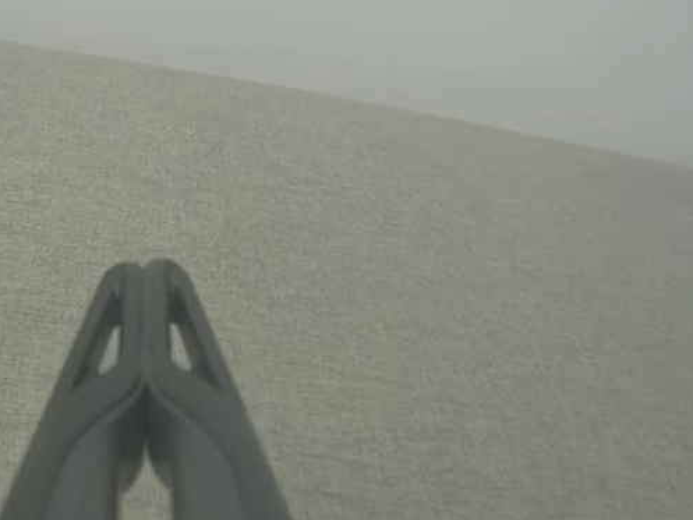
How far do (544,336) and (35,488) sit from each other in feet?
0.91

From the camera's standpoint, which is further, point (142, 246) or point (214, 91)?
point (214, 91)

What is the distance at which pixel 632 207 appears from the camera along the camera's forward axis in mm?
458

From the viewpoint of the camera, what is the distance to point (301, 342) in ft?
0.87

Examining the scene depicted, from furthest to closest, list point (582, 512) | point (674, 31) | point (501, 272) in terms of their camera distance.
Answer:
point (674, 31) → point (501, 272) → point (582, 512)

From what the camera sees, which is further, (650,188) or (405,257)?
(650,188)

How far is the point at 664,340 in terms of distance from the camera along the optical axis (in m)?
0.35

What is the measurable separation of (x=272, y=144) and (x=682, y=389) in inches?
8.80

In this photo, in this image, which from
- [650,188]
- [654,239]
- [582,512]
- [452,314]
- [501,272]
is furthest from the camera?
[650,188]

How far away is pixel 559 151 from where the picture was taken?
507mm

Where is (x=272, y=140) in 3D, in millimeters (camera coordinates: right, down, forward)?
(-42, -70, 395)

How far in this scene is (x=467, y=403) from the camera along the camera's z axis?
27.1cm

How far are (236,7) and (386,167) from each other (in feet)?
0.94

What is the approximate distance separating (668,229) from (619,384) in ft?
0.55

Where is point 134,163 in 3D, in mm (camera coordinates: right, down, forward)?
(-103, -48, 325)

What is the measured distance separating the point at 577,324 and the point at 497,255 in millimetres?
48

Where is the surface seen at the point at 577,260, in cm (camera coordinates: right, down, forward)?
(11.2, -0.1, 38.1)

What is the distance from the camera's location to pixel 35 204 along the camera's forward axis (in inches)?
10.80

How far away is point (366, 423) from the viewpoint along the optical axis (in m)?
0.25

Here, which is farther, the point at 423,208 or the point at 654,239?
the point at 654,239

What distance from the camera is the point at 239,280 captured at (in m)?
0.28

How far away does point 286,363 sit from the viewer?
0.25 m

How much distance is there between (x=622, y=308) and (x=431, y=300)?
10.1cm
